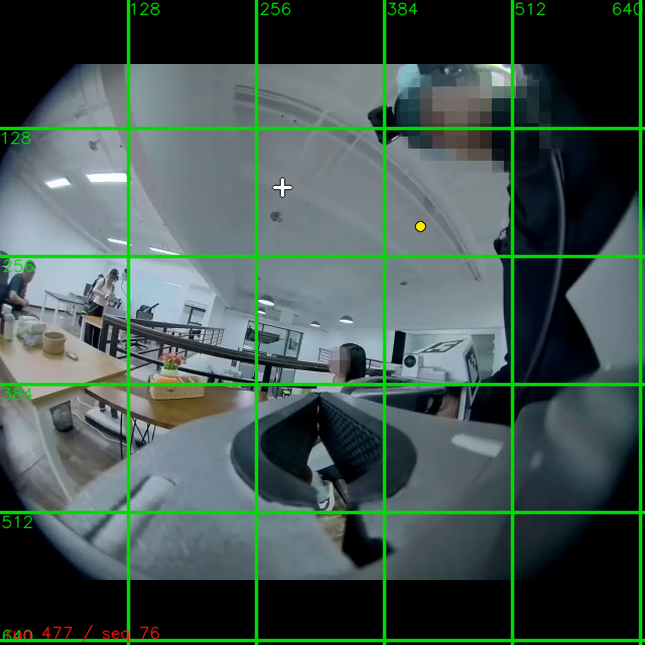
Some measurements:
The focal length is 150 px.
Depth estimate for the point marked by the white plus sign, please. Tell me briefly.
Roughly 2.07 metres.

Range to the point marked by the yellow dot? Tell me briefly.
2.32 metres.

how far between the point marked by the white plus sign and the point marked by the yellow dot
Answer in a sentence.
The distance is about 2.61 metres.

